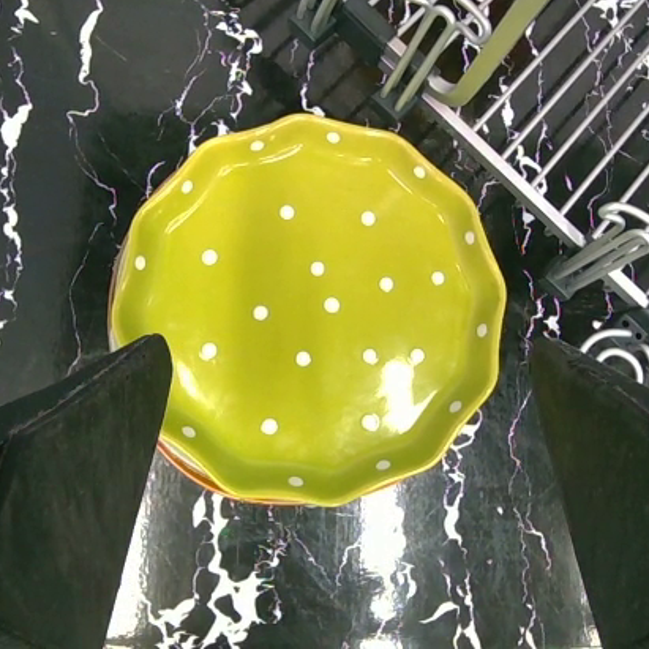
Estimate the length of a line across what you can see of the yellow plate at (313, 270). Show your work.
True size ≈ 19.0 cm
Opposite edges: (235, 135), (382, 485)
Apparent size = sqrt((382 - 235)^2 + (485 - 135)^2) = 380 px
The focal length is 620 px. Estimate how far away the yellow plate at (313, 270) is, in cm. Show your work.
Depth = focal length * true size / apparent size = 620 * 19.0 / 380 = 31.0 cm
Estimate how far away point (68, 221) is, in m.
0.352
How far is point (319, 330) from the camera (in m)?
0.319
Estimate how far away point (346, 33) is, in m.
0.325
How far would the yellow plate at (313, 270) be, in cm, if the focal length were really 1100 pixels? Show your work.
Depth = focal length * true size / apparent size = 1100 * 19.0 / 380 = 55.0 cm
